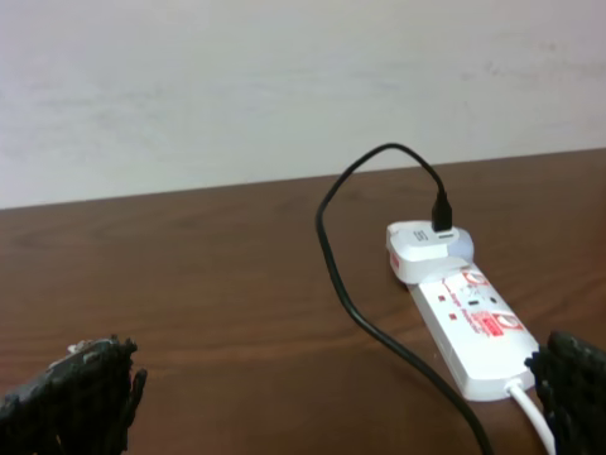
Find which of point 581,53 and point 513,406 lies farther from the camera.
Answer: point 581,53
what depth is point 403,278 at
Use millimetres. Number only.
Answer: 361
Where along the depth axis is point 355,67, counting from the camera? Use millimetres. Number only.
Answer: 564
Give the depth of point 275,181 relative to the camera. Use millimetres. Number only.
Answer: 637
